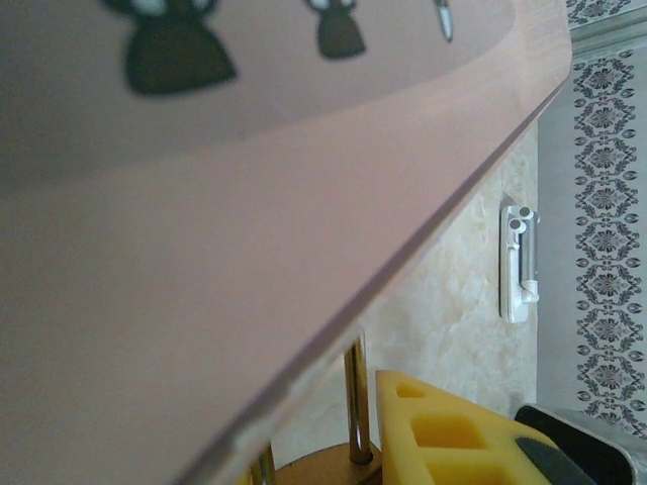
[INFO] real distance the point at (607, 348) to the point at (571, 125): 32 centimetres
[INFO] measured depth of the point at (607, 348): 51 centimetres
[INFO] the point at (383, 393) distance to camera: 8 centimetres
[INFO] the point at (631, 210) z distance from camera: 52 centimetres
